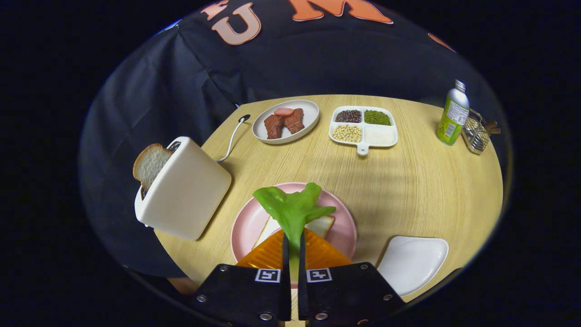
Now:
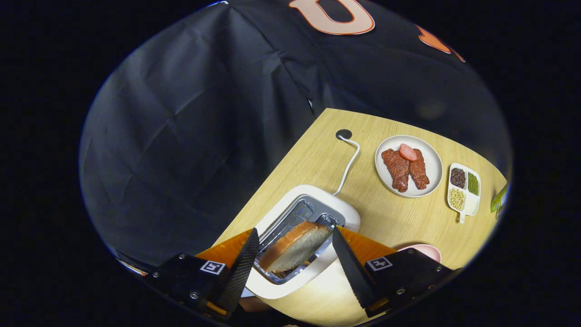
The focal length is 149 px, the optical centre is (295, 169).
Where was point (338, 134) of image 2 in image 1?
[240, 119]
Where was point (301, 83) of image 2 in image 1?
[226, 90]
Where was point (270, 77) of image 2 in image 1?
[201, 90]
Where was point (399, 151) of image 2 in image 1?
[275, 112]
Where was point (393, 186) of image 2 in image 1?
[267, 138]
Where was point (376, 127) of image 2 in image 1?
[271, 106]
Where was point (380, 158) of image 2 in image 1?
[262, 123]
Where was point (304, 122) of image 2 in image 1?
hidden
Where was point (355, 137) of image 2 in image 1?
[252, 117]
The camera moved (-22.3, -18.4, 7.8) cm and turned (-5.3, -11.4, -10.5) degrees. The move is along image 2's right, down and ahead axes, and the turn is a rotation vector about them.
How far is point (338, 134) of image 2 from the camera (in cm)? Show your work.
Match in image 1: (240, 119)
Lens distortion: too large to triangulate
Depth ≈ 50.6 cm
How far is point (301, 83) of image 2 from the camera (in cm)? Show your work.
Match in image 1: (226, 90)
Lens distortion: too large to triangulate
Depth ≈ 73.9 cm
